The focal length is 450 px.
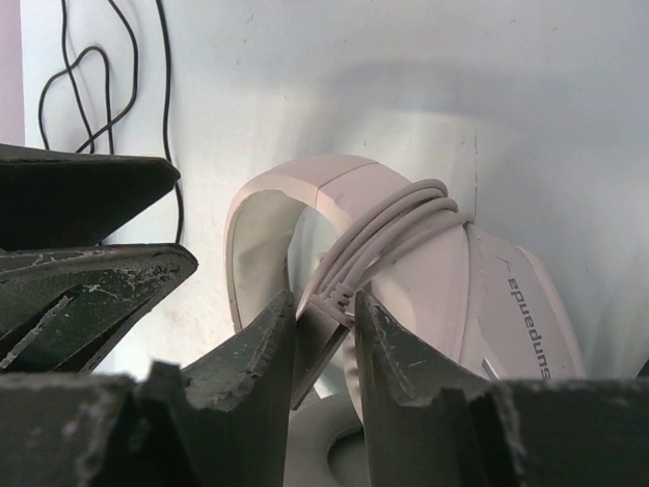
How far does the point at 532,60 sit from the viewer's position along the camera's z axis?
0.194 m

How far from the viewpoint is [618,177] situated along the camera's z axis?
178mm

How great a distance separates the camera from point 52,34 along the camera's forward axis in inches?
20.68

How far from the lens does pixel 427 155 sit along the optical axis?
9.10 inches

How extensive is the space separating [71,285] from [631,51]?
217 mm

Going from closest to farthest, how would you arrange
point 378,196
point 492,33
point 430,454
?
point 430,454, point 378,196, point 492,33

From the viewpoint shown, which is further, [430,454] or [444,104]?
[444,104]

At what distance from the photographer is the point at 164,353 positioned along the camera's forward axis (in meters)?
0.432

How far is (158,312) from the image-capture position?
0.430 metres

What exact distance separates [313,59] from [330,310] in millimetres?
184

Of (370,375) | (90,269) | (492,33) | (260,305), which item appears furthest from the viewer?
(260,305)

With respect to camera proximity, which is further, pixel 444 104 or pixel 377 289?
pixel 444 104

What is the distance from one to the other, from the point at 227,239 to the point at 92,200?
0.267 feet

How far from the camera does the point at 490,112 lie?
0.208m

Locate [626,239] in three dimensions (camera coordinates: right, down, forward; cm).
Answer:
(12.2, -0.2, 17.9)

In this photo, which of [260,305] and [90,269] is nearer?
[90,269]

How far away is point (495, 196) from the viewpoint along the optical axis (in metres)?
0.211

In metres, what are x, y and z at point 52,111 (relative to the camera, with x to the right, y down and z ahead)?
(-0.338, -0.164, 0.551)

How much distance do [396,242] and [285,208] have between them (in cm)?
8.9

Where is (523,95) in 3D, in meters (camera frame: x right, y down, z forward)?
(0.089, -0.066, 0.198)

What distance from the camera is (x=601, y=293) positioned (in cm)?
18.6

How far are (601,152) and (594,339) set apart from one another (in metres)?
0.079

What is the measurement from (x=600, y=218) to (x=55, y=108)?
0.592 metres
